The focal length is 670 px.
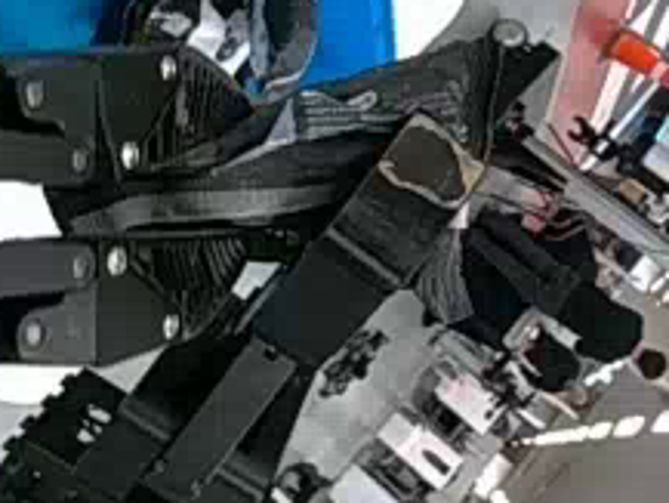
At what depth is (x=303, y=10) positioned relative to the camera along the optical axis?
1.312 feet

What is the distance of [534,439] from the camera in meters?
8.074

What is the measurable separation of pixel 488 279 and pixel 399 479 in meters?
3.593

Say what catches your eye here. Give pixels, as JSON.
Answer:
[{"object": "black packet", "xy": [346, 115]}]

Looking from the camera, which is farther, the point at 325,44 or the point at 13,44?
the point at 325,44

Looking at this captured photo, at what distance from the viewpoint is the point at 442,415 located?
297.45 inches

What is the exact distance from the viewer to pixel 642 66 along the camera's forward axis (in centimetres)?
466.2

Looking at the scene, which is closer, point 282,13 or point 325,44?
point 282,13

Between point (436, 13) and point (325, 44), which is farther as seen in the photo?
point (436, 13)

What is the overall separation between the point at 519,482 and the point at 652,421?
7.331 ft

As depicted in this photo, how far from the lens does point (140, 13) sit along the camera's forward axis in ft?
1.274

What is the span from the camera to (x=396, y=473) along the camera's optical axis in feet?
24.296

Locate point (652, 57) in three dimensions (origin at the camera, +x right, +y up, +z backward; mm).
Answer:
(2359, 1453, -4580)

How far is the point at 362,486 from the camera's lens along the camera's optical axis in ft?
24.073

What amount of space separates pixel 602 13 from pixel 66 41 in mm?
4293

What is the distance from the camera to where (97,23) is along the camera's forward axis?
1.332 feet

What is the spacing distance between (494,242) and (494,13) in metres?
1.981

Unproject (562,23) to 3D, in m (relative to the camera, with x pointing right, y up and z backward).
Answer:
(1.277, 1.288, -3.533)
